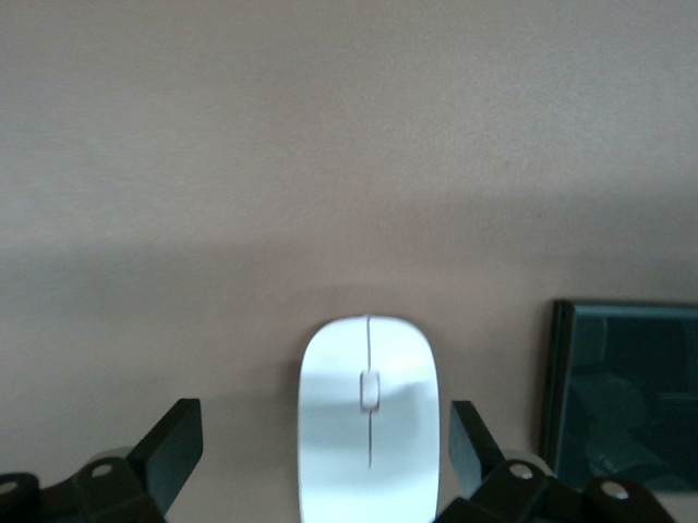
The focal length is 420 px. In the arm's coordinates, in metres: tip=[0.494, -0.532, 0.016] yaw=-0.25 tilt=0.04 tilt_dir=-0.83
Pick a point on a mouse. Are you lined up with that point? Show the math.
Mouse: at (366, 384)
Spot straight below the gripper: (325, 425)
Error right in the image ≈ 0.017 m
Error up in the image ≈ 0.016 m
Image right, in the arm's axes = (cos(yaw), sin(yaw)) = (cos(-0.25), sin(-0.25)) = (0.969, -0.247)
Image up, in the arm's axes = (-sin(yaw), cos(yaw)) = (0.247, 0.969)
Move = error right * image right + error up * image up = 0.017 * (0.969, -0.247) + 0.016 * (0.247, 0.969) = (0.020, 0.011) m
Target = tip + move = (0.494, -0.532) + (0.020, 0.011) = (0.514, -0.521) m
Length of the move = sqrt(0.020^2 + 0.011^2) = 0.023 m
Lined up (within 0.02 m)? 0.023 >= 0.02, so no
